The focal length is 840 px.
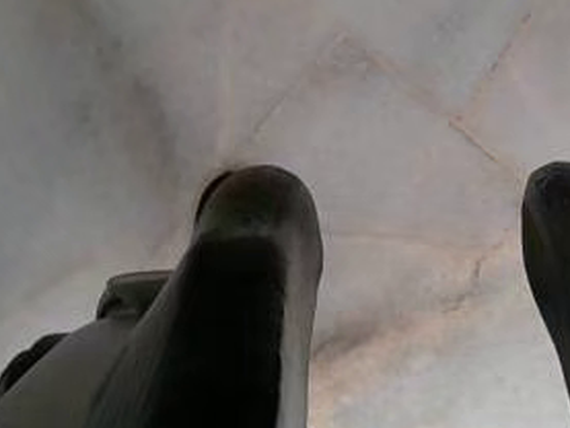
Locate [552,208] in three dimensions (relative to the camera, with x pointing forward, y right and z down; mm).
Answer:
(86, 28, -1)

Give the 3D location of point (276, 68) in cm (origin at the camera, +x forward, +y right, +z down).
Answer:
(62.6, -0.6, -11.1)

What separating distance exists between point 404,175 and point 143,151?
0.655ft

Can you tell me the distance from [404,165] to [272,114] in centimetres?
10.8

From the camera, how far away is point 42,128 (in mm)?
638

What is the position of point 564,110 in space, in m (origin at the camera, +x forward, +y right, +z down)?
(0.615, 0.214, -0.079)

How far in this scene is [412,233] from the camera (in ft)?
2.07

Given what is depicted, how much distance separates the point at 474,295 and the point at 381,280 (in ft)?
0.23

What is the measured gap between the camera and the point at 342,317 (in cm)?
63.9

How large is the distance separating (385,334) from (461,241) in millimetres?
91

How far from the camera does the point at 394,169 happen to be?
627 mm

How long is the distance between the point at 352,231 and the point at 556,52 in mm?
207

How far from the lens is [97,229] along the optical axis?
642 millimetres

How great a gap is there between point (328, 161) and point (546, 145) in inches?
6.56

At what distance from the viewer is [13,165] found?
641 mm

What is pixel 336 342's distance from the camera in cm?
64.1

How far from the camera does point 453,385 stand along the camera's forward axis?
0.64 meters

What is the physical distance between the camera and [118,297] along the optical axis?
0.36 metres
